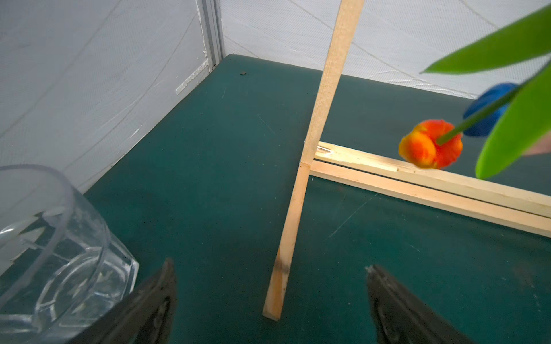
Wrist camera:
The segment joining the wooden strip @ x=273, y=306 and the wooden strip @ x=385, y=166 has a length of 14.7 centimeters.
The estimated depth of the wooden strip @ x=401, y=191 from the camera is 19.4 centimeters.
